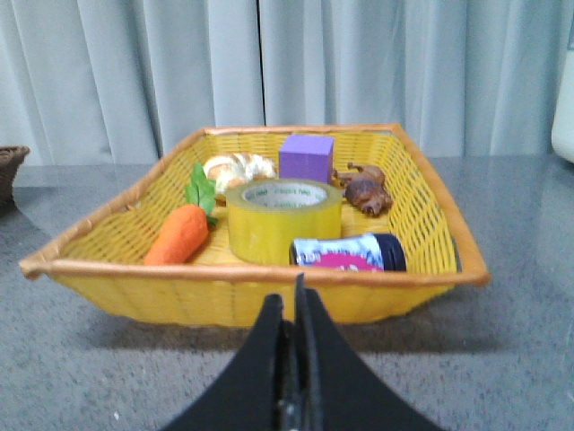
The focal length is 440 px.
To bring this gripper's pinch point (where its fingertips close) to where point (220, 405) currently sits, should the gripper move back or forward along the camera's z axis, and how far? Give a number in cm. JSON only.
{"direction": "back", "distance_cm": 4.9}

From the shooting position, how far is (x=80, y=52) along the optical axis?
74.8cm

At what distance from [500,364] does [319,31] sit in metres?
0.573

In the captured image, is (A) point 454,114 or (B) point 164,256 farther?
(A) point 454,114

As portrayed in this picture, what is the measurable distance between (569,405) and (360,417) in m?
0.243

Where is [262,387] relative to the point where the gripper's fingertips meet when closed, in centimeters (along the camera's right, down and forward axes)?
(-0.7, -0.2, -4.4)

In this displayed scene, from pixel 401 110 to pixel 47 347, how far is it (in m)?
0.628

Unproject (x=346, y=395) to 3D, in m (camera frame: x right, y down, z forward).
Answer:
(0.010, 0.030, 0.069)

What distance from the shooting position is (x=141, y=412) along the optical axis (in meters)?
0.252

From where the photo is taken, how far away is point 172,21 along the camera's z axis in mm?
719

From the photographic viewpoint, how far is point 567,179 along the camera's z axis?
611 millimetres

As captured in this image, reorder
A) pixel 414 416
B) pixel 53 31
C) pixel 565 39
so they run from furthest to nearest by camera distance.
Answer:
pixel 53 31 → pixel 565 39 → pixel 414 416

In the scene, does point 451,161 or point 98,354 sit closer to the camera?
point 98,354

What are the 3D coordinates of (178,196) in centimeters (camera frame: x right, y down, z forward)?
(-12.1, -1.0, 50.2)

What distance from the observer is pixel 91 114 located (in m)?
0.784

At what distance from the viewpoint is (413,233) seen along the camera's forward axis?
0.381 m

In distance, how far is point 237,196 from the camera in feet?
1.358

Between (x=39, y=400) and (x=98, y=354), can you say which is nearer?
(x=39, y=400)

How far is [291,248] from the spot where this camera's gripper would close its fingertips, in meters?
0.203

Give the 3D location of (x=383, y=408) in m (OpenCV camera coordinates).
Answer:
(0.015, 0.030, 0.065)

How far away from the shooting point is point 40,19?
729 millimetres

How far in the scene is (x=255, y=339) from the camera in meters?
0.088

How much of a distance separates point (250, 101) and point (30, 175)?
398mm

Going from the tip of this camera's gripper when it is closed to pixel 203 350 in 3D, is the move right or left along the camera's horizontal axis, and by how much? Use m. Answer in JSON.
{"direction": "left", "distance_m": 0.058}

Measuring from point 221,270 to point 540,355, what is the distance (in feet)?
0.677

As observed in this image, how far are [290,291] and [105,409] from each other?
12.5cm

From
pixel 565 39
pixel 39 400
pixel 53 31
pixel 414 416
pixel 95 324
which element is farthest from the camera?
pixel 53 31
